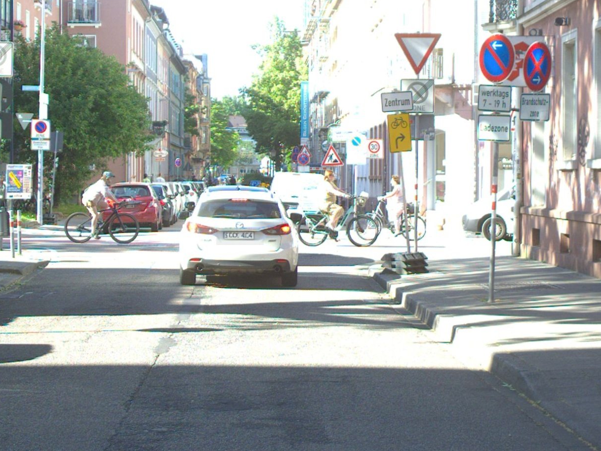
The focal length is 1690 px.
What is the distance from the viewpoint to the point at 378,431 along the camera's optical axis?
35.8ft

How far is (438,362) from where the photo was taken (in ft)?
50.3

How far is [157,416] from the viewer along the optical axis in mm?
11557

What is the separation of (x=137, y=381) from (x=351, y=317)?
7307 mm

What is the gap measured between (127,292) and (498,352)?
10.3m

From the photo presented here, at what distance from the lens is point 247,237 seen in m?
25.3

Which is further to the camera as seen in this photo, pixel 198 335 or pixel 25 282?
pixel 25 282

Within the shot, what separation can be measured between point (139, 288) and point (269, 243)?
6.83 ft

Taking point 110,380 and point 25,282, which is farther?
point 25,282

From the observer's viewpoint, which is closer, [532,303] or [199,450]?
[199,450]

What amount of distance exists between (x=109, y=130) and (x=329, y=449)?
53912 millimetres

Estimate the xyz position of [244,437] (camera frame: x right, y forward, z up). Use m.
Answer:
(-0.35, 10.53, -1.31)

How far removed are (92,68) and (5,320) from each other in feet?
152

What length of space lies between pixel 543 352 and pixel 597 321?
9.68 ft

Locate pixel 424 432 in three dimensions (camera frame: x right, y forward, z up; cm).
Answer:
(79, 1085, -131)

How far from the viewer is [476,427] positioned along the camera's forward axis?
11214mm

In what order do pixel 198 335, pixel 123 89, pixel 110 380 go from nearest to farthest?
1. pixel 110 380
2. pixel 198 335
3. pixel 123 89

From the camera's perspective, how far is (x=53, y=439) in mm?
10301

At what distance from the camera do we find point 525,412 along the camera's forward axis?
12079mm

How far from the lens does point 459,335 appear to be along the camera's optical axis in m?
18.0

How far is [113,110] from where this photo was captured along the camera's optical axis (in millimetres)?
63535

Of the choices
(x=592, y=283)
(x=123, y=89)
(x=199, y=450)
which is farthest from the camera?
(x=123, y=89)

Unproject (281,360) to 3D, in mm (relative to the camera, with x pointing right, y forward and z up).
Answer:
(-168, 15264, -1206)
